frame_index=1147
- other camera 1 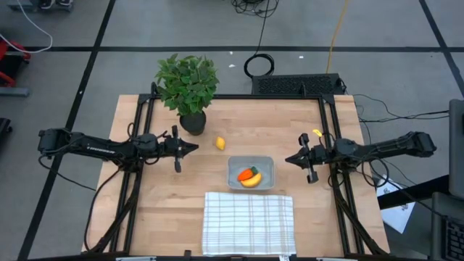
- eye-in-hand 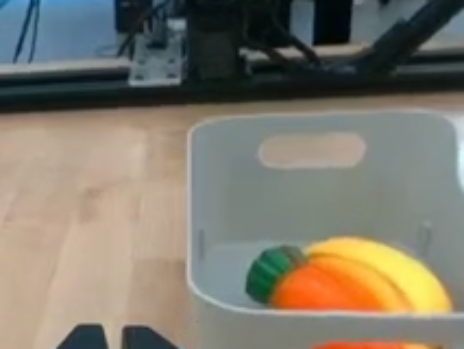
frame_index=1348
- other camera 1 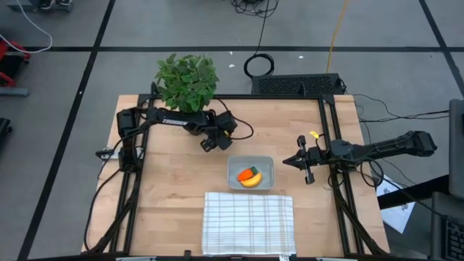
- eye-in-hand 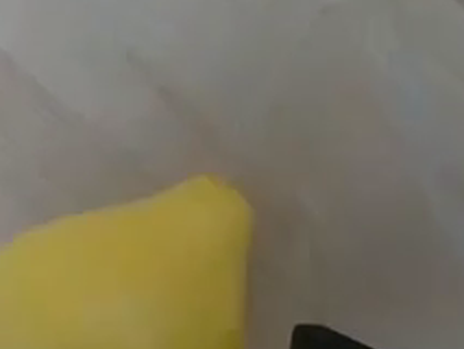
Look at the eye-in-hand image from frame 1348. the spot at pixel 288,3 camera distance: 11.1 cm
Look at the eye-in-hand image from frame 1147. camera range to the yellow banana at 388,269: 34.3 cm
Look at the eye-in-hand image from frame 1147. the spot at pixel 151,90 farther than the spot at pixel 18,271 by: 24.9 cm
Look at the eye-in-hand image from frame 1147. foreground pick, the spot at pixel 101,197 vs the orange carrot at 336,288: The orange carrot at 336,288
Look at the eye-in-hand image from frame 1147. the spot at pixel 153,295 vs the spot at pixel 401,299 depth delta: 5.9 cm
